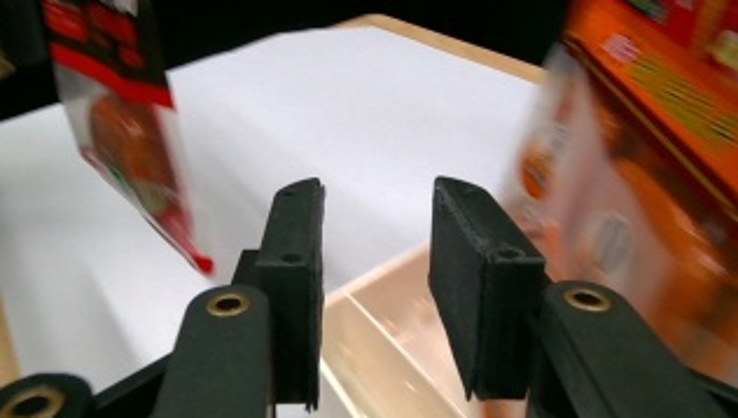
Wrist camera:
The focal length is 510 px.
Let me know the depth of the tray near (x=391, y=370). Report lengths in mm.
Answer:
Close to 233 millimeters.
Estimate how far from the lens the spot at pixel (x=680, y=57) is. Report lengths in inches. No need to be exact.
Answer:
About 6 inches.
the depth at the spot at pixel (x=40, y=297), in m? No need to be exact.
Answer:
0.32 meters from the camera.
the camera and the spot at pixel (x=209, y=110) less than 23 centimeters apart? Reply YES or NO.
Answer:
NO
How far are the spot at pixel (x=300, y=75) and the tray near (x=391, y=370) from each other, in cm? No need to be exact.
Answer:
I get 42 centimeters.
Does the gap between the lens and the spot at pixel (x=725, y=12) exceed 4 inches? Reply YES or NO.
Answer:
YES
